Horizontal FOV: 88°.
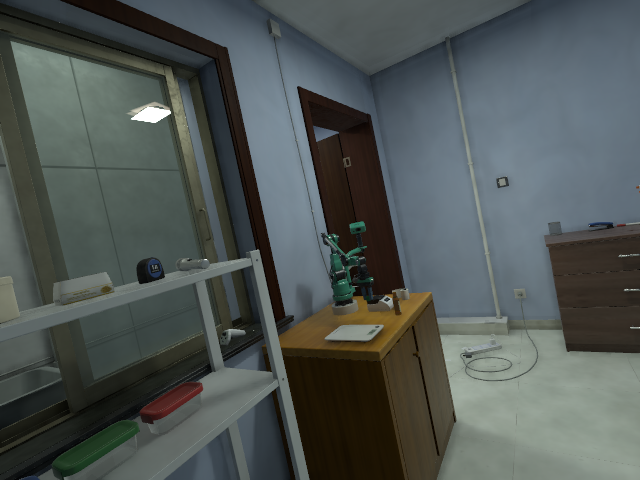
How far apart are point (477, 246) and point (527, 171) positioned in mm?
733

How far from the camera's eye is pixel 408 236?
331.1 centimetres

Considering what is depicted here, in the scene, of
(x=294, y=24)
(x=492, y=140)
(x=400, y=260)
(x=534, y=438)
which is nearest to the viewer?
(x=534, y=438)

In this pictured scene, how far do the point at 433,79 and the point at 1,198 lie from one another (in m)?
3.119

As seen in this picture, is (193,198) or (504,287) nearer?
(193,198)

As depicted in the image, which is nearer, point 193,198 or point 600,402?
point 193,198

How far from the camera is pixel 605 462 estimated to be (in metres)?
1.430

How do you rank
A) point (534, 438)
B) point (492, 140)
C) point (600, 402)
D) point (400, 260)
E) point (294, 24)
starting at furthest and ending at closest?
1. point (400, 260)
2. point (492, 140)
3. point (294, 24)
4. point (600, 402)
5. point (534, 438)

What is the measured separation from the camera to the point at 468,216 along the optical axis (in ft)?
9.803

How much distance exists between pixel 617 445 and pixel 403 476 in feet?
3.521

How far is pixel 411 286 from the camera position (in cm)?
337.4

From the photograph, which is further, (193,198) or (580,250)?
(580,250)

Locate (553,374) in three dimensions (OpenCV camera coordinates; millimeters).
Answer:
(1512, 871, 2140)

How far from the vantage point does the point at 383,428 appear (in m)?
1.255

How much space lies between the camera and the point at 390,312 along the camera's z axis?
5.398 feet

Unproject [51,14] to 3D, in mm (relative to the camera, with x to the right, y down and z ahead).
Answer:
(-917, -770, 1129)

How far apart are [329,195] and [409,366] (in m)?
2.241

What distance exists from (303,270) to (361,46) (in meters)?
1.947

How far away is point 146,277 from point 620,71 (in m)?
3.216

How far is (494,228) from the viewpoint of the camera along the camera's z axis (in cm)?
289.1

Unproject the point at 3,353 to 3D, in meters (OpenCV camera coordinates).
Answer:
(-1.312, 0.471, 1.371)

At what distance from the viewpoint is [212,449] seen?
1281mm

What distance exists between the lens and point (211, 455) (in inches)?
50.16
